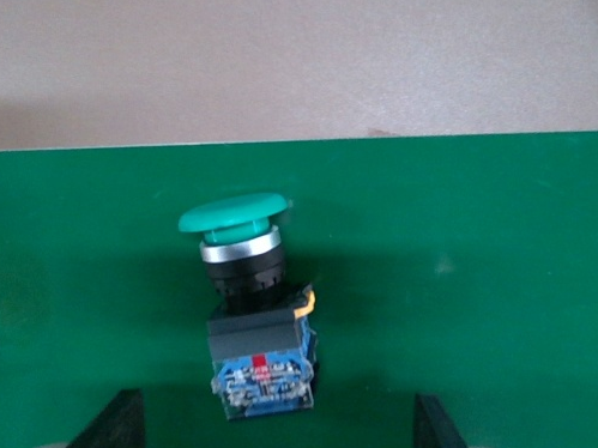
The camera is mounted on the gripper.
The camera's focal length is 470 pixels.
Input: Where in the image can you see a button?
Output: x=248, y=307
